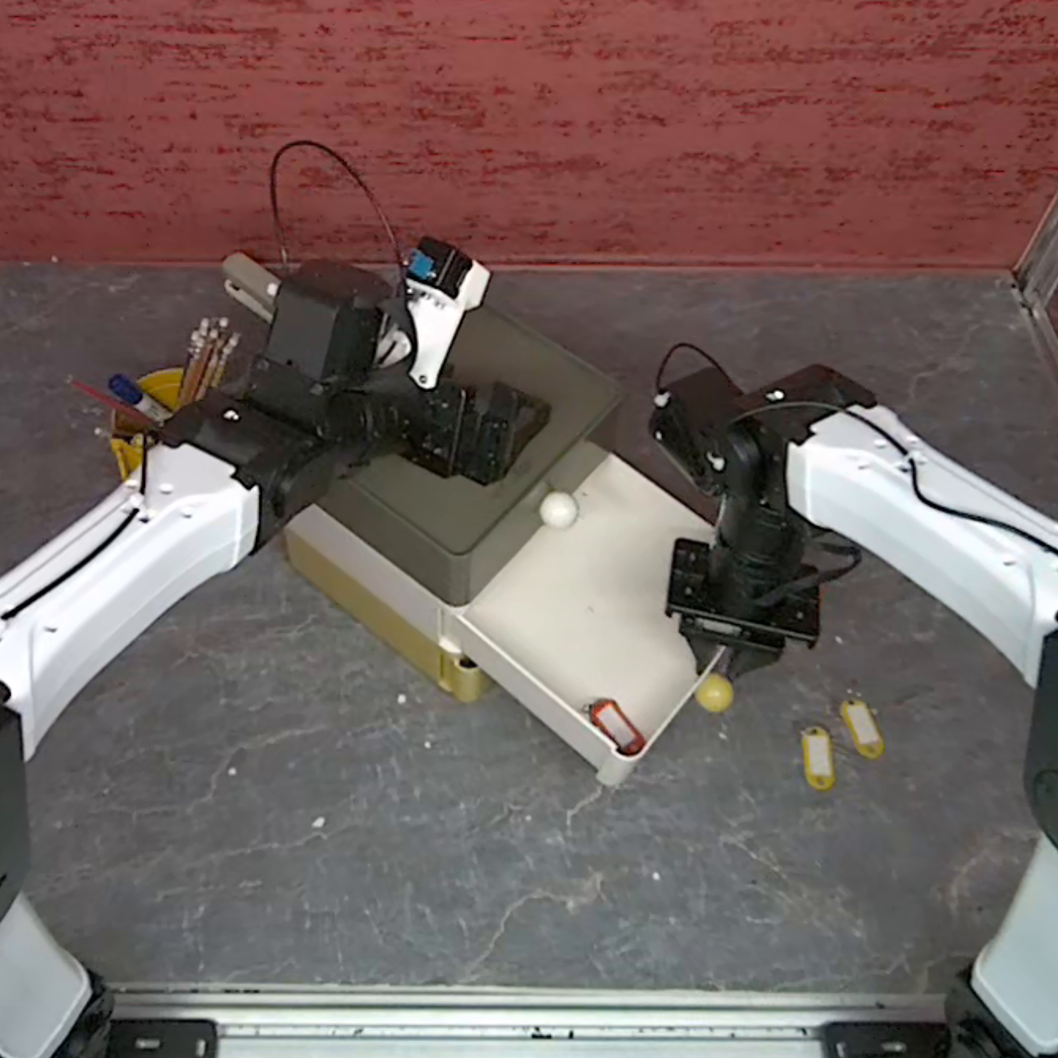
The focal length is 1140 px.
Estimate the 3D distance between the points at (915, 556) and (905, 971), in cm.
40.9
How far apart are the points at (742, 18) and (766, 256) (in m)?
0.313
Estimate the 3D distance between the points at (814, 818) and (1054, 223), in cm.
69.4
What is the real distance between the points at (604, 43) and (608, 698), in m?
0.581
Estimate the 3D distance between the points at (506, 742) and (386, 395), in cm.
34.3
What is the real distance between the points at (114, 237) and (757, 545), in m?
0.796
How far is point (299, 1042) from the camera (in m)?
0.778
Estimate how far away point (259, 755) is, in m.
0.899
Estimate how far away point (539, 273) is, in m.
1.247
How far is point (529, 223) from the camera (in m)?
1.230
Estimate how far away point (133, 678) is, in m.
0.941
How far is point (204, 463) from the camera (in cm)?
59.7
